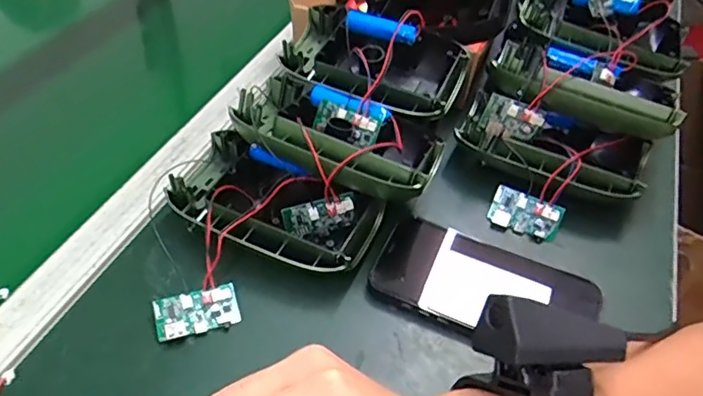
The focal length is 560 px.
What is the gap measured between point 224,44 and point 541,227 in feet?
2.79

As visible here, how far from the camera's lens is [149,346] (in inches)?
14.85

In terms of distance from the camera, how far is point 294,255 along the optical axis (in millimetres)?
401

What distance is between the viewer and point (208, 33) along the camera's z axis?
43.71 inches

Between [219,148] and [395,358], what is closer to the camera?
[395,358]

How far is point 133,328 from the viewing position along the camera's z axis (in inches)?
15.21

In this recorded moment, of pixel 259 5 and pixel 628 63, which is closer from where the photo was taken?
pixel 628 63

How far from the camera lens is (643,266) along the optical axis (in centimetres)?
44.4

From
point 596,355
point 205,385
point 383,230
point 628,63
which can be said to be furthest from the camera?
point 628,63

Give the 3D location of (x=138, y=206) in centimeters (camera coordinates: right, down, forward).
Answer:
(-17.5, 0.7, 46.2)

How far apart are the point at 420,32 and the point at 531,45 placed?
111 millimetres

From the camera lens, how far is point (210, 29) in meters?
1.11

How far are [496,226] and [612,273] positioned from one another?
9.6cm

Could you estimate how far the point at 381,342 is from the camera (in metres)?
0.39

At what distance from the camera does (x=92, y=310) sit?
0.40m

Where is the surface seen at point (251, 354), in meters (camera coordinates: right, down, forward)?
(-0.068, 0.105, 0.381)

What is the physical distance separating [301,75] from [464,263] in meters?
0.28

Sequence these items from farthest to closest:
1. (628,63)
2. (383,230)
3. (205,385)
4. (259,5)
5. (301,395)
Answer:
(259,5) > (628,63) > (383,230) > (205,385) > (301,395)

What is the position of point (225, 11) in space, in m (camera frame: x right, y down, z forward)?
(-0.243, -0.359, 1.089)

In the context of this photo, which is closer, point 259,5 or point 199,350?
point 199,350

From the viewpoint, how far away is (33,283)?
0.41m

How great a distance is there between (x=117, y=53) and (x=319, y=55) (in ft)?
2.41
